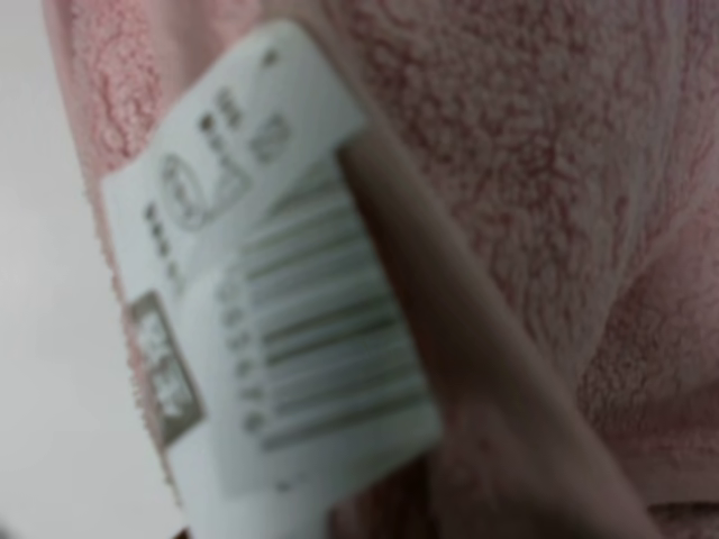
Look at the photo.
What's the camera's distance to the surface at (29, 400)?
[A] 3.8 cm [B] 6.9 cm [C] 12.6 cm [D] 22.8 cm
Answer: D
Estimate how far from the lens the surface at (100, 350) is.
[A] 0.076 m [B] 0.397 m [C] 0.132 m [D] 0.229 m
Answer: D
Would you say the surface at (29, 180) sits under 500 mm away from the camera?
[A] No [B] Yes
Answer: B
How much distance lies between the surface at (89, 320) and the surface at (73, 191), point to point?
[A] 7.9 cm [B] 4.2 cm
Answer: B
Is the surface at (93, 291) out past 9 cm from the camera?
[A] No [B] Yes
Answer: B
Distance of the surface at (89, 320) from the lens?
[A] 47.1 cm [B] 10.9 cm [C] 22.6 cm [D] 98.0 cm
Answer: C
